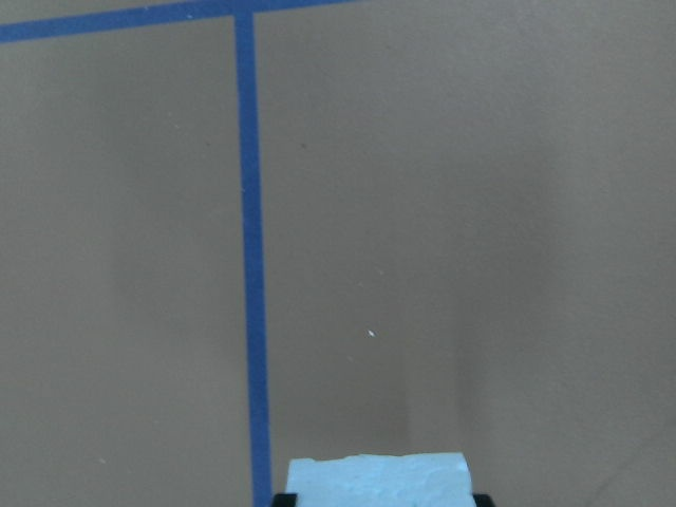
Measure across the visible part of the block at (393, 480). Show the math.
Actual size ≈ 6.0 cm
Edge pixels: (287, 480), (470, 480)
Size in pixels = 470 - 287 = 183 px
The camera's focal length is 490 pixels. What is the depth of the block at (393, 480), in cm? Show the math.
Distance = focal length · actual size / size in pixels = 490 · 6.0 / 183 = 16.1 cm
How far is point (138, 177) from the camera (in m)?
0.250
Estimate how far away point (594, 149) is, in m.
0.220
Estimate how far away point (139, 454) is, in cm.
24.6
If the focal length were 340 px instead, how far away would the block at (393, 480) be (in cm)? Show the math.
Distance = focal length · actual size / size in pixels = 340 · 6.0 / 183 = 11.1 cm
